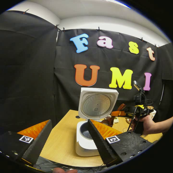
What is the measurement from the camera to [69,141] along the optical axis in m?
0.369

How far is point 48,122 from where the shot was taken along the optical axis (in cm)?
11.8

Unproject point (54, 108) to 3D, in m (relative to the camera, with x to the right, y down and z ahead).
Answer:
(-0.434, 0.348, 0.962)

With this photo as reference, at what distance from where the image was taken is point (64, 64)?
911mm

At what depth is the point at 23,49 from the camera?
437 millimetres

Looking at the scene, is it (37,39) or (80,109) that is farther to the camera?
(37,39)

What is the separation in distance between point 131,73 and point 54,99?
3.647 feet

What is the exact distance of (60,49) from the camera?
2.888 ft

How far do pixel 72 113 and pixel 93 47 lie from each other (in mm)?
947

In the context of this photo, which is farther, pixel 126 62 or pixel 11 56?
pixel 126 62

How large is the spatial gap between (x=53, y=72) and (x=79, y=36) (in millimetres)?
683

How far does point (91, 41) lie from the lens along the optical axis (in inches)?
34.20

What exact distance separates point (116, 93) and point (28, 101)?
2.488 feet

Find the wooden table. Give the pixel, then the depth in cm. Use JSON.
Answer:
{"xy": [61, 144], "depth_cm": 31.9}

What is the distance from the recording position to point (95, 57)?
2.978ft

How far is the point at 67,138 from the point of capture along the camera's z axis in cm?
39.1

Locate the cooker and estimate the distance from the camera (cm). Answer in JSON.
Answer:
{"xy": [87, 141], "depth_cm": 27.3}

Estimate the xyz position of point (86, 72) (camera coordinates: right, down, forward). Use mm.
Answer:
(5, -196, 935)

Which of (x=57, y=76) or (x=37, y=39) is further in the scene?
(x=57, y=76)
